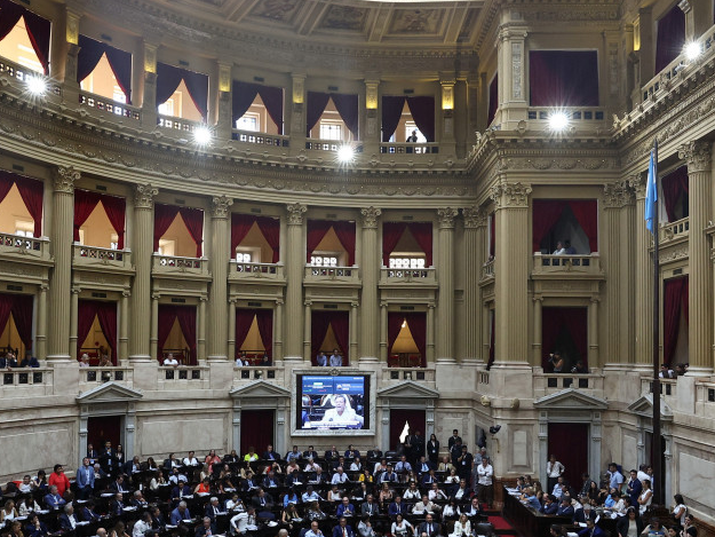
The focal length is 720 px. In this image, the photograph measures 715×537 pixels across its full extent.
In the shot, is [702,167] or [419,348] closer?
[702,167]

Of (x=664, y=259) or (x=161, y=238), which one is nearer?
(x=664, y=259)

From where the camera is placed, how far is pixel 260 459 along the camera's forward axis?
22.5m

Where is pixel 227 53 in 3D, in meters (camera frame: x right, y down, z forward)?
(-4.66, -7.47, 25.51)

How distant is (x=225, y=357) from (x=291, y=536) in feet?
31.9

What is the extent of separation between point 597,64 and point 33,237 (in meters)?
18.0

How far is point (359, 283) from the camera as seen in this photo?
86.0 ft

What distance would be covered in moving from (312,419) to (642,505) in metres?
11.1

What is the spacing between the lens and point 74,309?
68.0 ft

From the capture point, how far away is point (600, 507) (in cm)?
1716

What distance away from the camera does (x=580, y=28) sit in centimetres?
2372

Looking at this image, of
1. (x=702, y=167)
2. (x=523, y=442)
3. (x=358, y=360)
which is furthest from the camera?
(x=358, y=360)

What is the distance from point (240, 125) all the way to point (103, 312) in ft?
29.8

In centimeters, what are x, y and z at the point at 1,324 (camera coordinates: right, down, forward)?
(-985, 155, 1893)

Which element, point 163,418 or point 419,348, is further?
point 419,348

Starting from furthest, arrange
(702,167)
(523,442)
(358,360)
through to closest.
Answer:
(358,360), (523,442), (702,167)

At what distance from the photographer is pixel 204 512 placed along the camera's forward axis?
16535 millimetres

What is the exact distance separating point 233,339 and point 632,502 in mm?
13502

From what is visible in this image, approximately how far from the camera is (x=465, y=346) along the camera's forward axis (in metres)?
26.2

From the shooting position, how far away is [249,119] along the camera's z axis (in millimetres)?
27406

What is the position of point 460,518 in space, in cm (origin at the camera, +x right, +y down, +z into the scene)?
(233, 575, 1626)

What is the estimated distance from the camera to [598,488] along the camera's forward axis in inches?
762

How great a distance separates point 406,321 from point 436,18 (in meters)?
10.7
